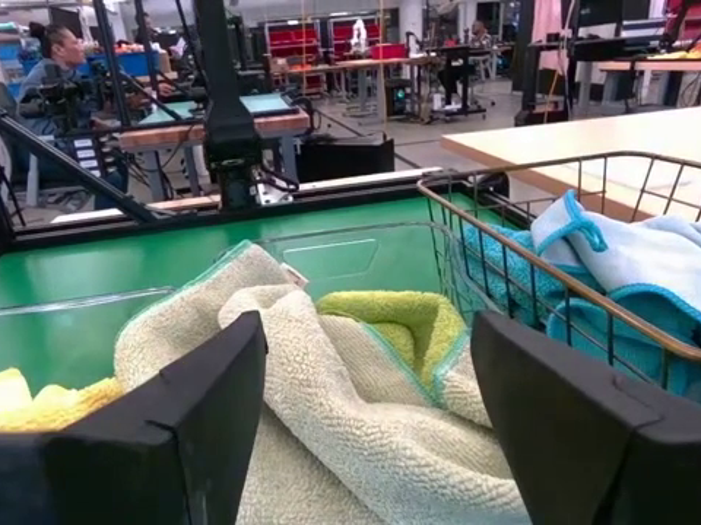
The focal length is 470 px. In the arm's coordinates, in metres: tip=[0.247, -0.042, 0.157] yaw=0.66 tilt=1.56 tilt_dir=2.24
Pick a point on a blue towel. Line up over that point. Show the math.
Blue towel: at (697, 276)
Spot straight below the gripper: below the picture
Offset right in the picture ≈ 0.173 m
Offset up in the picture ≈ 0.120 m
Picture right, in the arm's axes = (cos(yaw), sin(yaw)) = (cos(0.66), sin(0.66)) = (0.790, 0.613)
Picture up, in the arm's axes = (-sin(yaw), cos(yaw)) = (-0.613, 0.790)
Move = offset right * picture right + offset up * picture up = 0.173 * (0.790, 0.613) + 0.120 * (-0.613, 0.790) = (0.063, 0.201) m
New position = tip + move = (0.247, -0.042) + (0.063, 0.201) = (0.310, 0.159) m
Distance to move = sqrt(0.063^2 + 0.201^2) = 0.211 m
Already lined up (within 0.02 m)? 0.211 >= 0.02, so no
